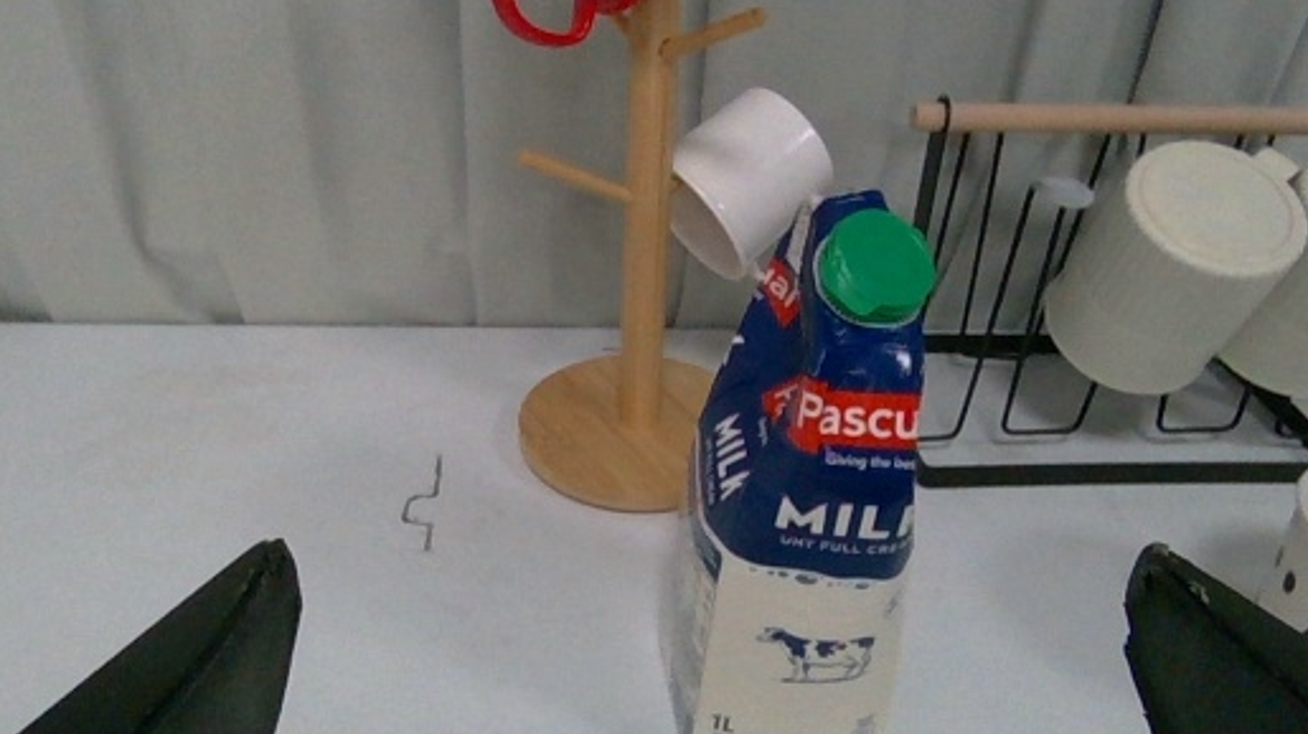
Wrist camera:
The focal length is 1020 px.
1. An arrow drawn on the photo from the green cap located at (874,270) to the wooden mug tree points which way horizontally, left or right?
left
2. First claim: the green cap located at (874,270) is not nearer the camera than the wooden mug tree. Second claim: the wooden mug tree is not nearer the camera than the green cap located at (874,270). Which is mistaken, the second claim or the first claim?
the first claim
3. If the photo were rotated 180 degrees, which side of the green cap located at (874,270) would the wooden mug tree be on, left or right?
right
4. Suppose the lens is sharp at the distance of the wooden mug tree. Is the green cap located at (874,270) blurry from being in front of the focus or behind the focus?
in front of the focus
